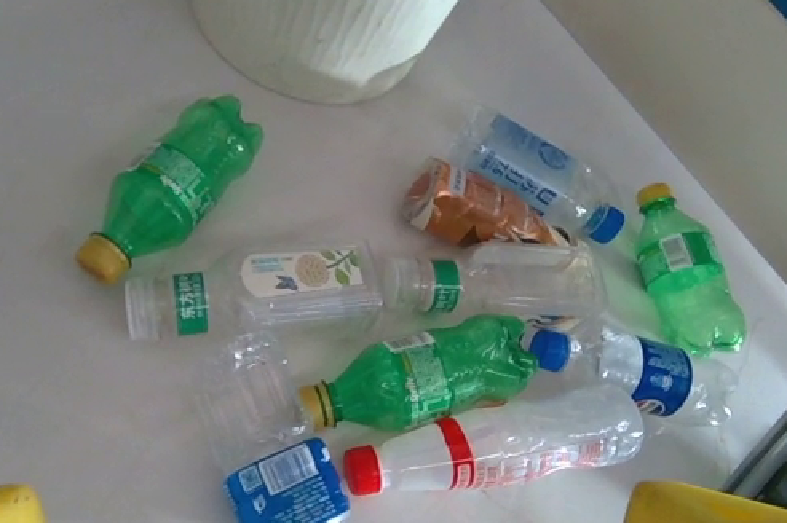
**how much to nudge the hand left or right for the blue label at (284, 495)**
24 millimetres to the left.

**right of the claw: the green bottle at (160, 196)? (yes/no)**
No

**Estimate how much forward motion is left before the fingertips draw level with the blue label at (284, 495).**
It's 185 millimetres.

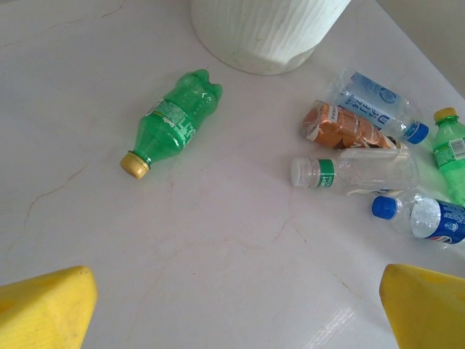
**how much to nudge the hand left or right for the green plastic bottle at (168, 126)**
76 millimetres to the left.

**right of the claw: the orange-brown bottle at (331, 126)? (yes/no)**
Yes

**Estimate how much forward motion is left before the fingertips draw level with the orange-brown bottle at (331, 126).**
It's 298 millimetres.

